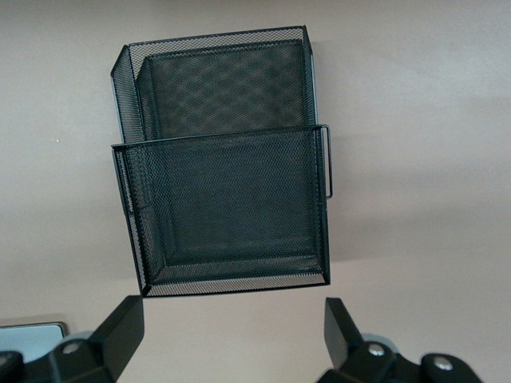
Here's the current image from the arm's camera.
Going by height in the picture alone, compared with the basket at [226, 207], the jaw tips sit lower.
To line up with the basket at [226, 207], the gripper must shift left.
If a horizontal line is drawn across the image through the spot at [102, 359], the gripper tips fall above it.
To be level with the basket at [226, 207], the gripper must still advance 35.7 cm.
